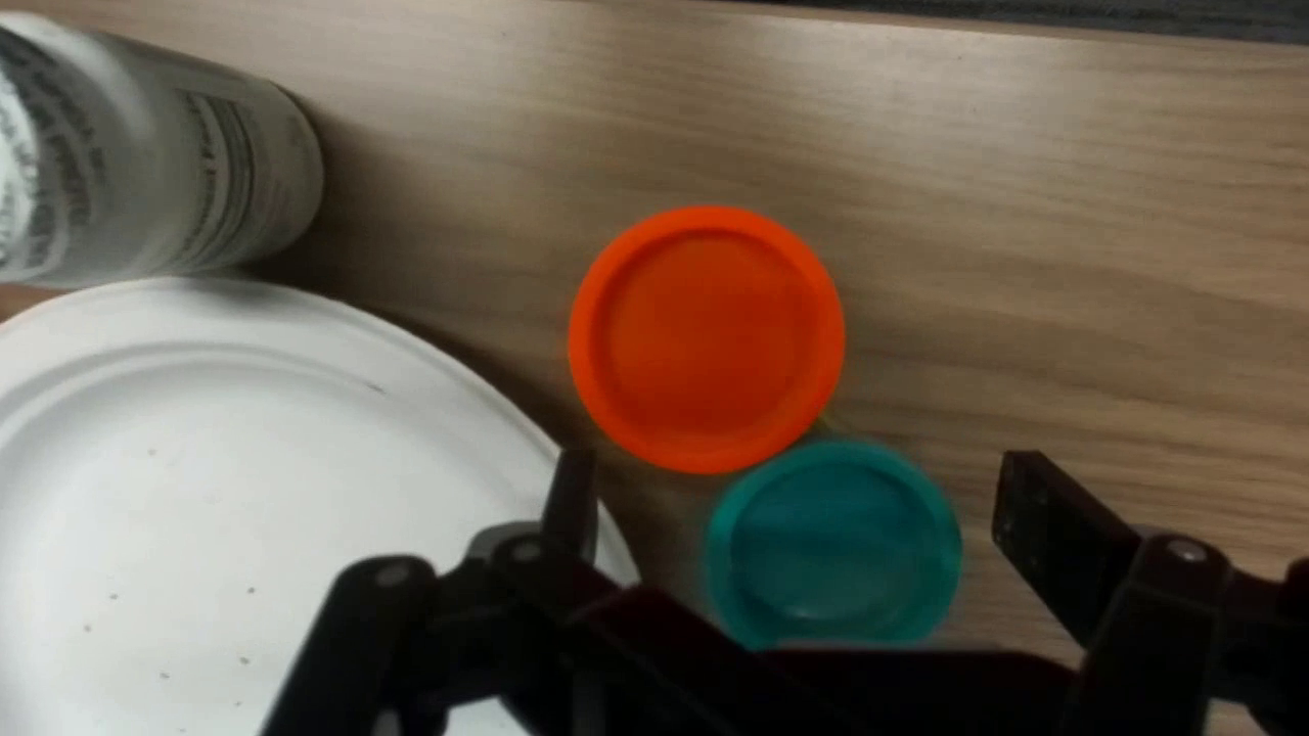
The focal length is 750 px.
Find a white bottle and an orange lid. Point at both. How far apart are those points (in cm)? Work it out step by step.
White bottle: at (161, 162), depth ≈ 13.0 cm
Orange lid: at (707, 328), depth ≈ 14.3 cm
Offset in the image plane ≈ 10.0 cm
Depth offset = 14.3 - 13.0 = 1.3 cm
Total distance = sqrt(offset in the image plane^2 + depth offset^2) = sqrt(10.0^2 + 1.3^2) = 10.1 cm
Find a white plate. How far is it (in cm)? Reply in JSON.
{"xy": [252, 441], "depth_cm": 20.2}
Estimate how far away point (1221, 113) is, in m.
0.179
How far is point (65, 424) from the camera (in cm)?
19.7
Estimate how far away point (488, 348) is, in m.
0.199
